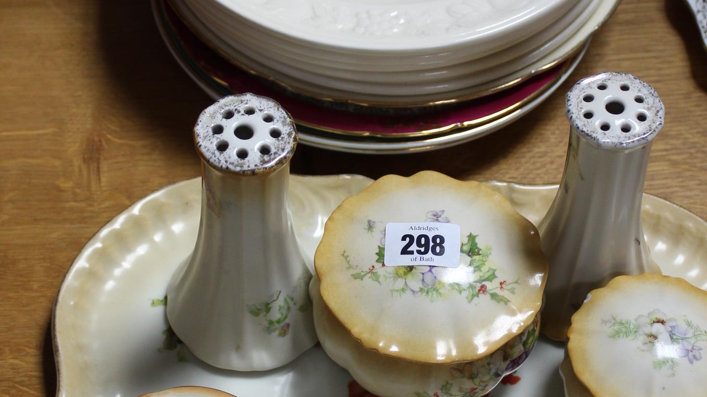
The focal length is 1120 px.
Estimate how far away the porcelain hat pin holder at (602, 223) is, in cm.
58.8
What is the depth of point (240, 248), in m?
0.589
